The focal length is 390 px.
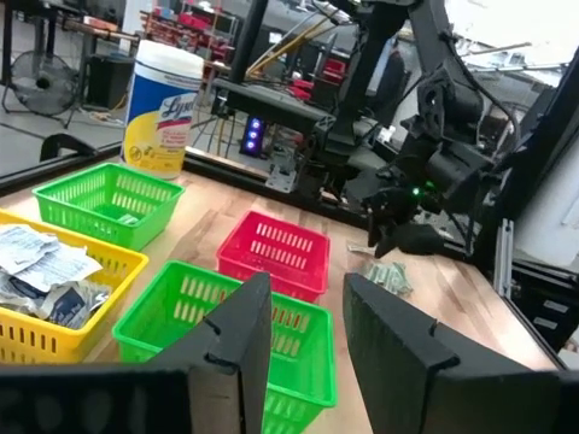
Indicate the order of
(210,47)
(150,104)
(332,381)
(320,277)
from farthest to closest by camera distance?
(210,47) > (150,104) > (320,277) > (332,381)

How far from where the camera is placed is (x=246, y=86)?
4.018 ft

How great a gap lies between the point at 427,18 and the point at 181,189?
405 mm

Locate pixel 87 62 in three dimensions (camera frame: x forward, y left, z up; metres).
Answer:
(3.681, 1.952, 1.496)

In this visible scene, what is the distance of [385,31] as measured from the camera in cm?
65.1

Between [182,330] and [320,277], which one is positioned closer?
[182,330]

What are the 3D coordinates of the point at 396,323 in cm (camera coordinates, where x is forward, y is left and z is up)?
(7.5, -2.0, -2.0)

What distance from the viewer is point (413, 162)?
52.2 centimetres

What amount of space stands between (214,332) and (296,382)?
0.305 m

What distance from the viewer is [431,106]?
1.637 feet

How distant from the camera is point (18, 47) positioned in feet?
11.935

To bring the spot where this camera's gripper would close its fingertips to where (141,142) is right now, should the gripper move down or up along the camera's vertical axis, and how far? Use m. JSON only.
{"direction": "up", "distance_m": 0.145}

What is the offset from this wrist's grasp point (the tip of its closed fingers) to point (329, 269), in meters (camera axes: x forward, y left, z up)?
(0.474, -0.054, -0.058)

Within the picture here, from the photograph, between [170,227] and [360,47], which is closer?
[170,227]

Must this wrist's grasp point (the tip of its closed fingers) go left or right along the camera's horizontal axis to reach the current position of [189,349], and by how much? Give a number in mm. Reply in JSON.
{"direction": "left", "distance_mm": 22}

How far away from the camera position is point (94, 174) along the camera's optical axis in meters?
0.491

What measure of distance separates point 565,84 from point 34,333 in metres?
0.832

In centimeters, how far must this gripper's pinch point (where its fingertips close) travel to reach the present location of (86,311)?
25.0

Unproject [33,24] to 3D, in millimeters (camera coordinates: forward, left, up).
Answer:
(3591, 2435, 1828)

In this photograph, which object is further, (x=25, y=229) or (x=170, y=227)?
(x=170, y=227)

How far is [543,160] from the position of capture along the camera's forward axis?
0.729 metres

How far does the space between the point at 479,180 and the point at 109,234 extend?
421mm

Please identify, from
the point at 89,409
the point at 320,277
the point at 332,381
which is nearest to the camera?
the point at 89,409

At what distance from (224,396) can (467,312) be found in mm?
618

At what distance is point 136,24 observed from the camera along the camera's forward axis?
443.5cm

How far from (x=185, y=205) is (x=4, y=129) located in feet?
10.179

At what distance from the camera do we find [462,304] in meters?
0.616
